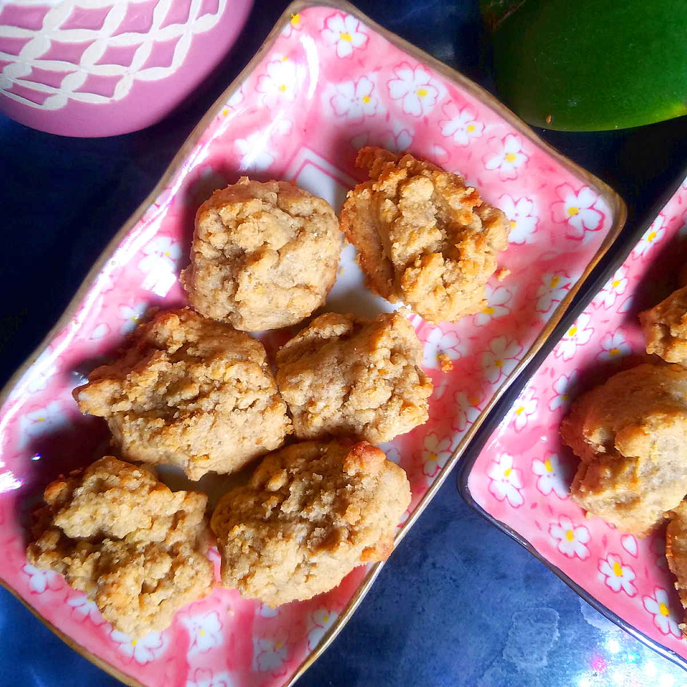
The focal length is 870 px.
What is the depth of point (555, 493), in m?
0.26
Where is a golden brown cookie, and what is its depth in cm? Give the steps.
Position in the image: (189, 395)
Opposite edges: (90, 376), (285, 413)
Span in pixels = sqrt((285 - 90)**2 + (413 - 376)**2) = 198 px
Physical span ~ 5.3 cm
Distance from the camera = focal length * physical span / span in pixels = 870 * 5.3 / 198 = 23.3 cm
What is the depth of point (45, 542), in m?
0.23
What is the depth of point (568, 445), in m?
0.25
